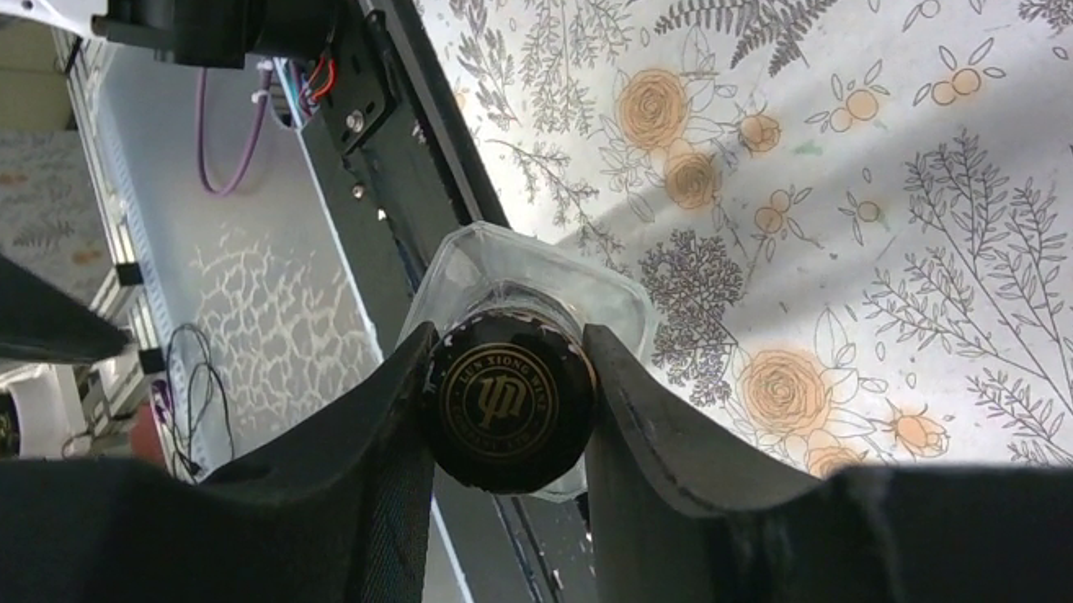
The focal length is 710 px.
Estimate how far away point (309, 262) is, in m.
0.567
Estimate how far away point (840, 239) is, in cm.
29.6
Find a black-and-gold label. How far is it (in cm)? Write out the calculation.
Location: (498, 404)
Opposite edges: (500, 343), (500, 460)
Size in the image = 460 - 343 = 117 px
Physical size ~ 1.8 cm
Depth = focal length * physical size / size in the image = 710 * 1.8 / 117 = 10.9 cm
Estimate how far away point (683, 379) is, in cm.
35.2
